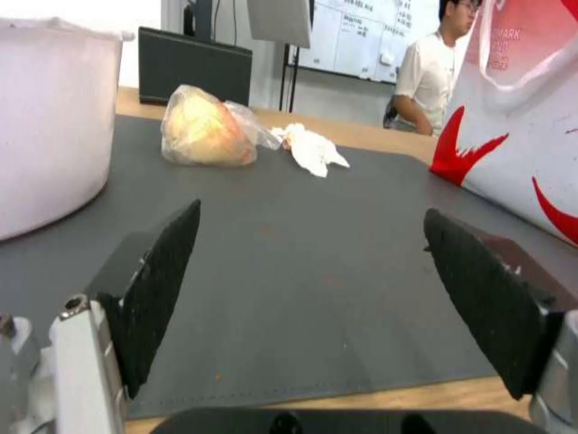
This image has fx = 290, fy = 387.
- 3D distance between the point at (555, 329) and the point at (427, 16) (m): 3.726
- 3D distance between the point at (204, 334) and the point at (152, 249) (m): 0.061
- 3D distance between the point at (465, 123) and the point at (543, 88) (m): 0.117
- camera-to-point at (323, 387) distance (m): 0.130
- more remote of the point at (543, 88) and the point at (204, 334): point at (543, 88)
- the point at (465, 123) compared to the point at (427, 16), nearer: point at (465, 123)
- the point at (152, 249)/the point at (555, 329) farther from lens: point at (152, 249)
